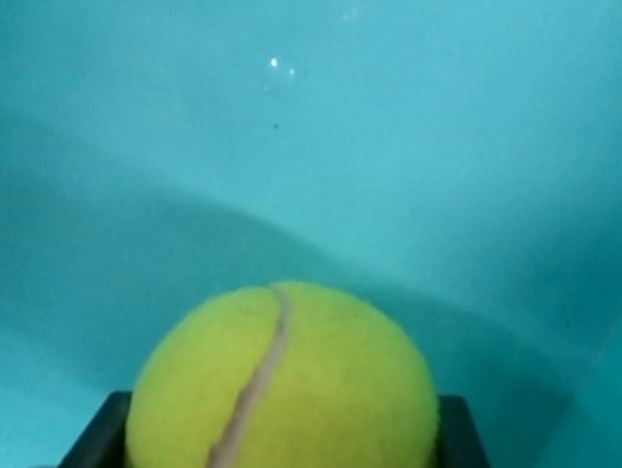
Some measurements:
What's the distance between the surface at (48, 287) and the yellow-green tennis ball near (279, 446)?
4.4 inches.
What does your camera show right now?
A yellow-green tennis ball sits between two black gripper fingers, in front of a plain turquoise-blue surface with shadows across it.
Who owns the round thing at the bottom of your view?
I can't tell who owns it from a photo.
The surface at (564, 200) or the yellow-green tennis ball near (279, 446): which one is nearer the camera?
The yellow-green tennis ball near (279, 446).
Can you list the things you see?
A tennis ball, black gripper fingers and a blue surface.
